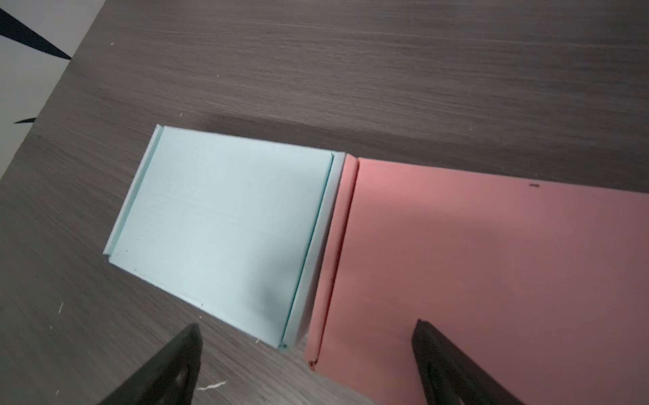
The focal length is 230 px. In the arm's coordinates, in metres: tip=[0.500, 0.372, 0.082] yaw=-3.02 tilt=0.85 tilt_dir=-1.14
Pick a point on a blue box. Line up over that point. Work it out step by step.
Blue box: pixel (225, 217)
Spot straight below the gripper: (317, 328)
Offset right in the picture: about -0.058 m
Offset up in the picture: about 0.056 m
Picture right, in the arm's axes = (cos(yaw), sin(yaw)) = (cos(-3.02), sin(-3.02)) = (-0.993, -0.121)
Picture up, in the arm's axes = (-sin(yaw), cos(yaw)) = (0.121, -0.993)
Move = offset right * picture right + offset up * picture up = -0.058 * (-0.993, -0.121) + 0.056 * (0.121, -0.993) = (0.064, -0.049) m
Target = tip + move = (0.500, 0.372) + (0.064, -0.049) = (0.564, 0.323) m
Length of the move = sqrt(0.064^2 + (-0.049)^2) = 0.081 m
Lined up before moving (within 0.02 m)? 0.081 >= 0.02, so no
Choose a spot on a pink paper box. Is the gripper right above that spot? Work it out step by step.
Pink paper box: pixel (474, 262)
Spot straight below the gripper: (317, 328)
Offset right in the picture: about 0.070 m
Offset up in the picture: about 0.027 m
Picture right, in the arm's axes = (cos(yaw), sin(yaw)) = (cos(-3.02), sin(-3.02)) = (-0.993, -0.121)
Picture up, in the arm's axes = (-sin(yaw), cos(yaw)) = (0.121, -0.993)
Move = offset right * picture right + offset up * picture up = 0.070 * (-0.993, -0.121) + 0.027 * (0.121, -0.993) = (-0.066, -0.035) m
Target = tip + move = (0.500, 0.372) + (-0.066, -0.035) = (0.434, 0.337) m
Length of the move = sqrt((-0.066)^2 + (-0.035)^2) = 0.075 m
Lined up (within 0.02 m)? 0.075 >= 0.02, so no
